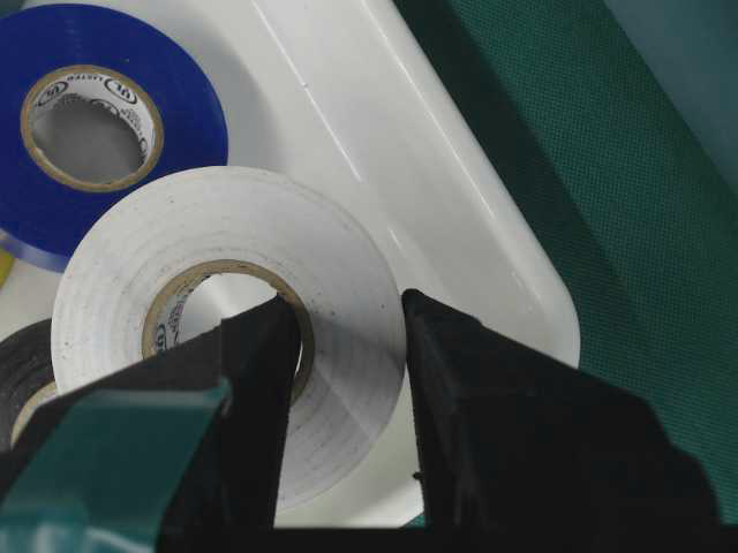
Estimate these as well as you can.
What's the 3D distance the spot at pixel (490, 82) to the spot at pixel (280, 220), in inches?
Approx. 6.0 in

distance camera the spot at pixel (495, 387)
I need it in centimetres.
Approx. 9.6 cm

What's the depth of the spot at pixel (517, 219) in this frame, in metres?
Approx. 0.207 m

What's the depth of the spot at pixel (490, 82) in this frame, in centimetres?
Approx. 26.1 cm

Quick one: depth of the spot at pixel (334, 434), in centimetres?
Approx. 13.8 cm

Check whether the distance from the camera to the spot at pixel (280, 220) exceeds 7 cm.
Yes

